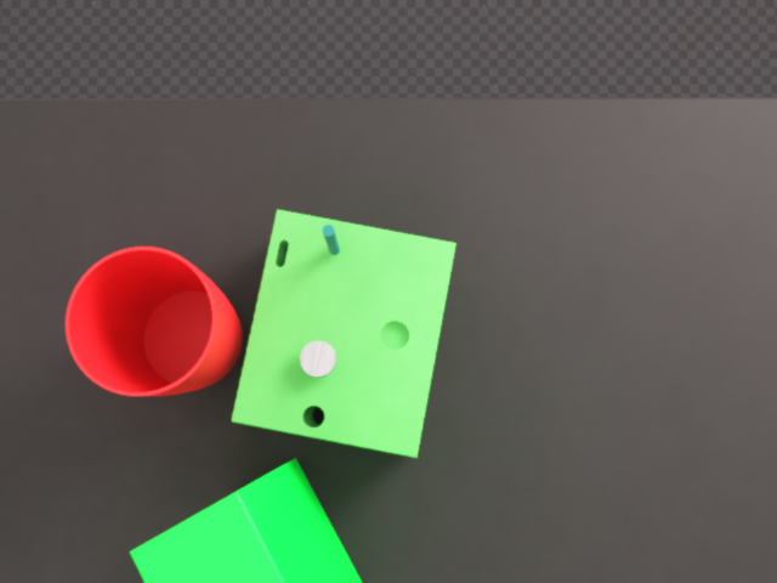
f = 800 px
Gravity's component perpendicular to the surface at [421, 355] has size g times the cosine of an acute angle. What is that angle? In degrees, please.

0 degrees

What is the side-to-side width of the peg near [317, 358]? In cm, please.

2 cm

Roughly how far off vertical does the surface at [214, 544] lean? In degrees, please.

90 degrees

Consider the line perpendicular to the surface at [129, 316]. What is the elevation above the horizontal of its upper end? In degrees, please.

5 degrees

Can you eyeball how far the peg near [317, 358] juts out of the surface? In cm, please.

1 cm

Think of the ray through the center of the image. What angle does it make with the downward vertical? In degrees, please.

8 degrees

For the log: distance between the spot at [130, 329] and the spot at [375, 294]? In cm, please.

15 cm

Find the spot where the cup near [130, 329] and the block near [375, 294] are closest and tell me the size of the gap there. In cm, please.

1 cm

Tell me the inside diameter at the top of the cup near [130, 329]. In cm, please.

7 cm

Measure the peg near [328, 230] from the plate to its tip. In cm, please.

5 cm

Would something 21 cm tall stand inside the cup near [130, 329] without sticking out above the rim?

nope

